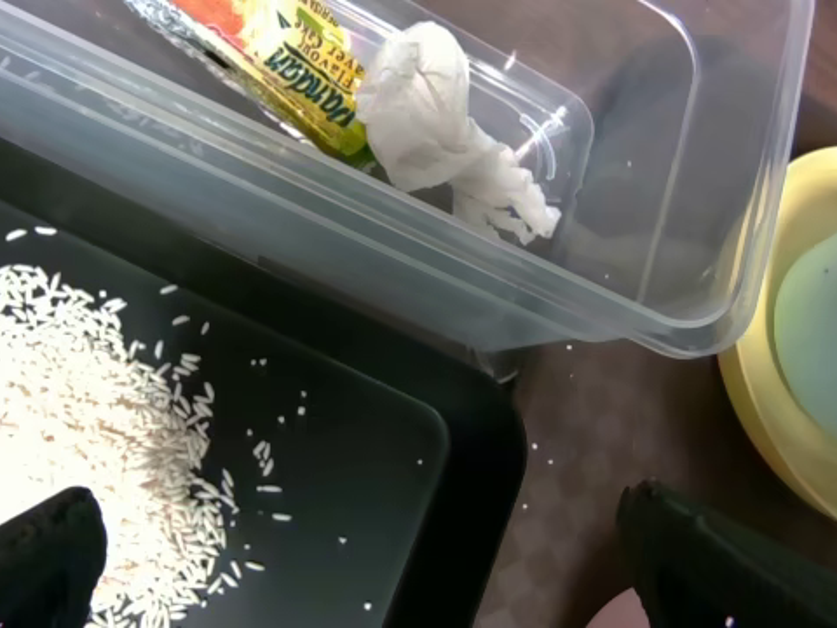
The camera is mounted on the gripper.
**By how much, and which way, is the black tray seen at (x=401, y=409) off to the side of the gripper? Answer in centimeters.**
right by 1.7

**tool tip to the tissue, distance please
Answer in centimeters.**
13.0

**How far must the jaws travel forward to reach the level of the black tray? Answer in centimeters.**
10.7

